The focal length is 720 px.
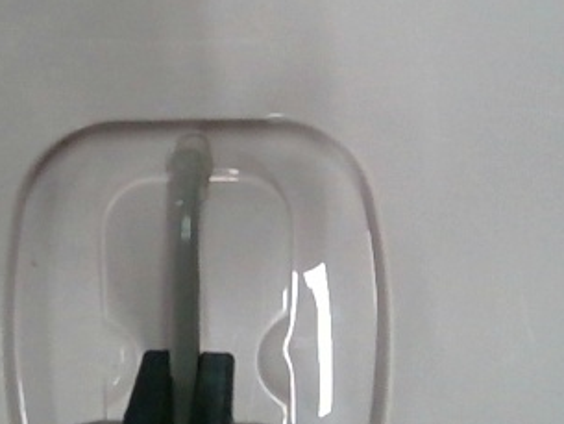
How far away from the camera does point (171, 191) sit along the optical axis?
0.626ft

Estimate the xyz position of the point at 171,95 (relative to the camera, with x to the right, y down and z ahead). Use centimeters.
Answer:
(-3.2, -3.3, 20.0)

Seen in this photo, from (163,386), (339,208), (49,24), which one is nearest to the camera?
(163,386)

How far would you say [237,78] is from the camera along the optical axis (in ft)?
0.659

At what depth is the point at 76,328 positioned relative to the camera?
20.6cm

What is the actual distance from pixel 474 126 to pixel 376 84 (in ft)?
0.103

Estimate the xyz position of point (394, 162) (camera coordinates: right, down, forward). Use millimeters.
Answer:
(33, -15, 214)

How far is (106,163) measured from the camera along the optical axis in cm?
20.1

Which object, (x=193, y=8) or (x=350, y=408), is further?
(x=350, y=408)

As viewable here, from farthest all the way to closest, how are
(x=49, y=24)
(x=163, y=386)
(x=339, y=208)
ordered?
(x=339, y=208) → (x=49, y=24) → (x=163, y=386)

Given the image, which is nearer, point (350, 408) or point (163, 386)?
point (163, 386)

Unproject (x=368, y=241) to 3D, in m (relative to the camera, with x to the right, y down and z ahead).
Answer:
(0.026, 0.008, 0.218)

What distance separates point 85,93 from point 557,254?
14.5cm

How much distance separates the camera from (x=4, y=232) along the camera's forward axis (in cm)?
20.2

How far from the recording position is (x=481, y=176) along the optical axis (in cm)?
21.5

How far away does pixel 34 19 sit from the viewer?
0.625 feet

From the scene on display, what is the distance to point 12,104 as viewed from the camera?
196mm

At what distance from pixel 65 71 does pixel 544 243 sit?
148 mm

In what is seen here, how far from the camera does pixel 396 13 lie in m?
0.204

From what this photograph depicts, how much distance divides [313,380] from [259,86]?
8.9 centimetres

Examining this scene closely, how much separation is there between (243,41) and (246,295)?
73 mm

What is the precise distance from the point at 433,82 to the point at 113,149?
0.310 ft
